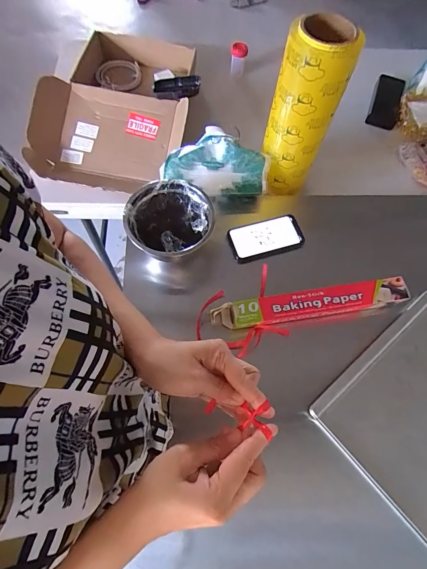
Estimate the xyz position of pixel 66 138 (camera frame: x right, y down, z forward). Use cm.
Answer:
(-35.4, -35.0, 76.1)

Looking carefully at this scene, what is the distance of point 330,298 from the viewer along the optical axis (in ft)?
1.77

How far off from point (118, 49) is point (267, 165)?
58.9cm

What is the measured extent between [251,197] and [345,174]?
0.32m

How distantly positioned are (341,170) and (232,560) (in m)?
0.83

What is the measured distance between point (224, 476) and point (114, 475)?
0.09m

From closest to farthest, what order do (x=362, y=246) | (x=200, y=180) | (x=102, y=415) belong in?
(x=102, y=415), (x=200, y=180), (x=362, y=246)

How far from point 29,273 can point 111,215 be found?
1.837 ft

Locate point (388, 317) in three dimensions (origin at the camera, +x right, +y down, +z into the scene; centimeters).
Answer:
(32.7, 6.2, 58.7)

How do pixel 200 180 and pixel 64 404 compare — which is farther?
pixel 200 180

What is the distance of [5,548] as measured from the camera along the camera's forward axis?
17.1 cm

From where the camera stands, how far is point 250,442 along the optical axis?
25.1 cm

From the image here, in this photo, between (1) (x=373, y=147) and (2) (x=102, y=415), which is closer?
(2) (x=102, y=415)

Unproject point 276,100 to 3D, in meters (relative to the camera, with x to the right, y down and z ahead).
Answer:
(0.110, -0.321, 0.563)

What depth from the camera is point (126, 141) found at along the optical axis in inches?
30.35

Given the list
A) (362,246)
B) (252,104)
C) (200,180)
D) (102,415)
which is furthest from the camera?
(252,104)

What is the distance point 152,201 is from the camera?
0.59 m

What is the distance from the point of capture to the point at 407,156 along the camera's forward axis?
0.77m

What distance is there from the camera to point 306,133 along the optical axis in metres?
0.58

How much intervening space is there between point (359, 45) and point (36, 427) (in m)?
0.61

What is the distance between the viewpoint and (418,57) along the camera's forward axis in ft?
3.28

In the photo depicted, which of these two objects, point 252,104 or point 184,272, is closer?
point 184,272

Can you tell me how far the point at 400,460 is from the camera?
511 mm
